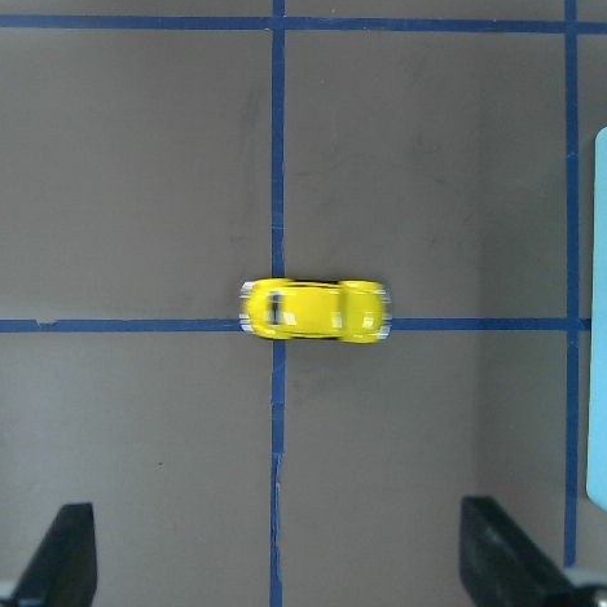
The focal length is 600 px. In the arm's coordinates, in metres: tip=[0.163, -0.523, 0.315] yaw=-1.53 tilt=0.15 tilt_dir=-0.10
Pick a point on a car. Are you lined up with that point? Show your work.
Car: at (348, 309)
Where the gripper would land: (238, 391)
Offset right in the picture ≈ 0.082 m
Offset up in the picture ≈ 0.063 m
Picture right, in the arm's axes = (cos(yaw), sin(yaw)) = (cos(-1.53), sin(-1.53)) = (0.041, -0.999)
Picture up, in the arm's axes = (-sin(yaw), cos(yaw)) = (0.999, 0.041)
Move = offset right * picture right + offset up * picture up = 0.082 * (0.041, -0.999) + 0.063 * (0.999, 0.041) = (0.066, -0.079) m
Goal = tip + move = (0.163, -0.523) + (0.066, -0.079) = (0.229, -0.602) m
Distance to move = sqrt(0.066^2 + (-0.079)^2) = 0.103 m
Lined up (within 0.02 m)? 0.103 >= 0.02, so no
